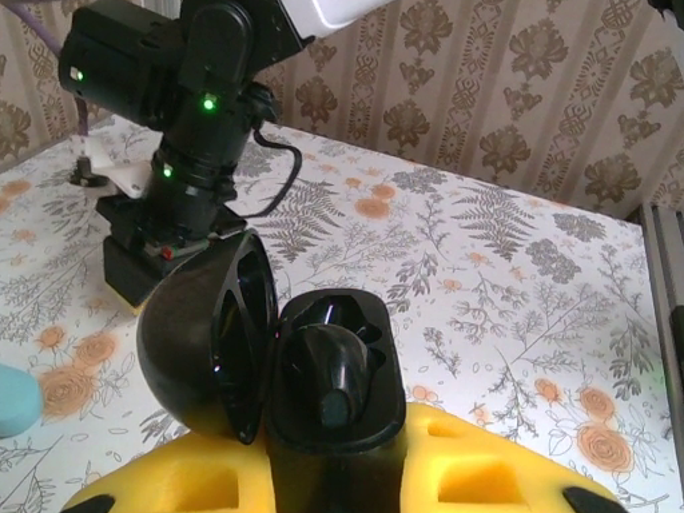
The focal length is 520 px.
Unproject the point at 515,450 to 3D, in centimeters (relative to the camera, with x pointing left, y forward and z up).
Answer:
(-2.3, 7.1, -2.6)

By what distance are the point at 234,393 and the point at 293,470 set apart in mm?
13

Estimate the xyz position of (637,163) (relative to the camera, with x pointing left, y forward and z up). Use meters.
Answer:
(-0.373, 0.659, 0.117)

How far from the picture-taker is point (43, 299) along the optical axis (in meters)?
0.437

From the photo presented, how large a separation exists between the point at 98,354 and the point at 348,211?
303 mm

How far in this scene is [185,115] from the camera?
335mm

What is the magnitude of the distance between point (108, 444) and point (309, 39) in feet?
0.955

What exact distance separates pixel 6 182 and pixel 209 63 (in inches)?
15.99

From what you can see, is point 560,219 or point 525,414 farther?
point 560,219

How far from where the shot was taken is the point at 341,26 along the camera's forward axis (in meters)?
0.287

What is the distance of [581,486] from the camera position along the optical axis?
6.3 centimetres

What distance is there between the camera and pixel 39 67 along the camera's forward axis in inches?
24.51

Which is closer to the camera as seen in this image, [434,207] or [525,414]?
[525,414]

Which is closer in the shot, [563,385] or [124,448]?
[124,448]

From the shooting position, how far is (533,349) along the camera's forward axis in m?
0.461

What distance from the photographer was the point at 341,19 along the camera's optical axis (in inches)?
11.17

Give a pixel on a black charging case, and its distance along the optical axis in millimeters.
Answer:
(330, 422), 68 millimeters

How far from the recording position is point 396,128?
2.474 ft
